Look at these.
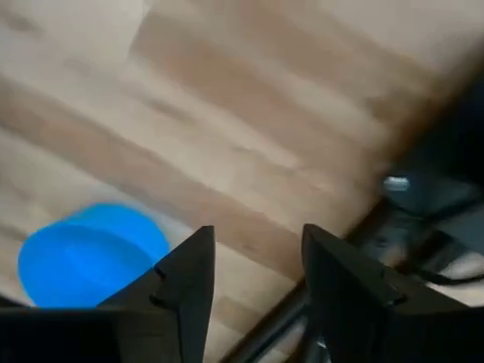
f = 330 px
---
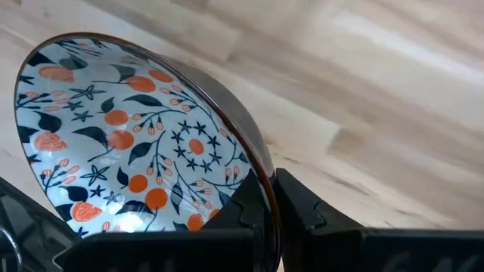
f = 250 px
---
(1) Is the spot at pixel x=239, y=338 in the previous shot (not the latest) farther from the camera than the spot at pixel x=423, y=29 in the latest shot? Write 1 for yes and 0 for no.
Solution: 1
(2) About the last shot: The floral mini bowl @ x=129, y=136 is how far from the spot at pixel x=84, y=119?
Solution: 2.7 cm.
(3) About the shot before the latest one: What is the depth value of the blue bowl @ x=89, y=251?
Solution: 25.3 cm.
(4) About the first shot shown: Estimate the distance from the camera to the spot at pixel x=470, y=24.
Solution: 18.6 cm.
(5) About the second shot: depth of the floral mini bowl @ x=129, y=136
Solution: 15.0 cm.
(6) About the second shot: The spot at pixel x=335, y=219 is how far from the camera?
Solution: 6.2 cm.
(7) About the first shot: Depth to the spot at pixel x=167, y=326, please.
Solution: 5.1 cm.
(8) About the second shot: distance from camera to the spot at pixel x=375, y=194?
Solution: 25.8 cm.
